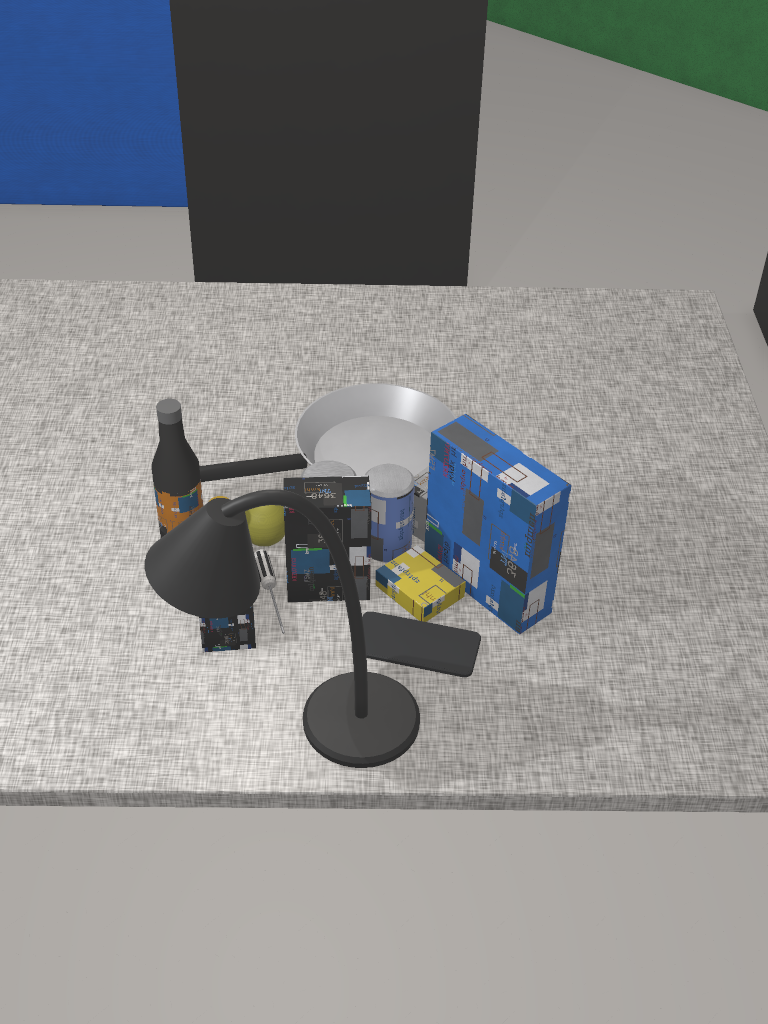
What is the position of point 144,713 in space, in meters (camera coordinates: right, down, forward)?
(-0.280, 0.236, 1.487)

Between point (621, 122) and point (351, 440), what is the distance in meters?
2.701

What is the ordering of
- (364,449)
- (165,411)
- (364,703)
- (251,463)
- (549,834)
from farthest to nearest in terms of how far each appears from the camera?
1. (549,834)
2. (364,449)
3. (251,463)
4. (165,411)
5. (364,703)

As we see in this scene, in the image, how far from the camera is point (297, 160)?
9.797ft

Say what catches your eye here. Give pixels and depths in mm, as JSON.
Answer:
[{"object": "phone", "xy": [420, 644], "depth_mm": 1566}, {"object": "screwdriver", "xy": [267, 577], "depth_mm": 1632}]

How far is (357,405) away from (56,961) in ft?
3.143

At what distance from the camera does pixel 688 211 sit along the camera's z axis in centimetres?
372.1

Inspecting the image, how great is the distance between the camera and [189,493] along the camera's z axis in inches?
63.48

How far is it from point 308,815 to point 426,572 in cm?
68.6

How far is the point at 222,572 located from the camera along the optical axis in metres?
1.257

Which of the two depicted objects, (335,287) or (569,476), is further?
(335,287)

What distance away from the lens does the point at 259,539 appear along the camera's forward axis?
166.7cm

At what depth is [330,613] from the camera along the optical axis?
5.293ft

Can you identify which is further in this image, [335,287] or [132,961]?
[335,287]

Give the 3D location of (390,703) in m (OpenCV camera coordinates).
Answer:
(0.008, 0.223, 1.483)

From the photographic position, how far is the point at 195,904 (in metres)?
2.004

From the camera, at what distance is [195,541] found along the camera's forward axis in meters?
1.249

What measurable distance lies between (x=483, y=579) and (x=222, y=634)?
333 millimetres
